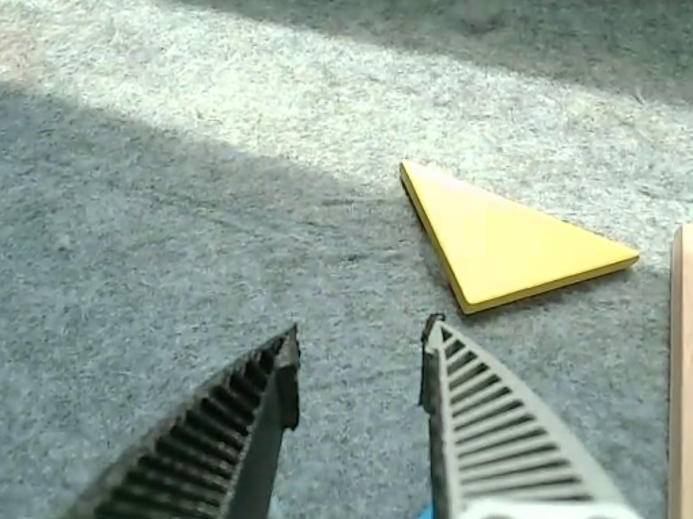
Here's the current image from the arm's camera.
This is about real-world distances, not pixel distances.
For the log: distance between pixel <386, 436> and pixel <602, 367>? Reply in plain English.
Answer:
Close to 7.8 cm.
For the log: distance between pixel <151, 6> and pixel <663, 299>? Reply in plain English.
Answer:
Close to 26.7 cm.
For the log: distance between pixel <690, 353> and pixel <396, 374>? Reply in plain English.
Answer:
Close to 9.7 cm.
Which lies at the greater depth: pixel <663, 299> or pixel <151, 6>? Reply in plain English.
Answer:
It would be pixel <151, 6>.
For pixel <690, 353> and pixel <234, 82>, whose distance to the camera is larger? Reply in plain English.
Answer:
Pixel <234, 82>, by depth.
Need depth of pixel <602, 367> from the camera. Reply in plain English.
Answer:
The camera is 21.1 cm from pixel <602, 367>.
From where this photo was taken, how far away is pixel <396, 374>? Reply in plain English.
Answer:
Depth: 20.9 cm.
Estimate how far from the lens pixel <386, 436> is. Reply in plain English.
Answer:
Roughly 19.8 cm from the viewpoint.
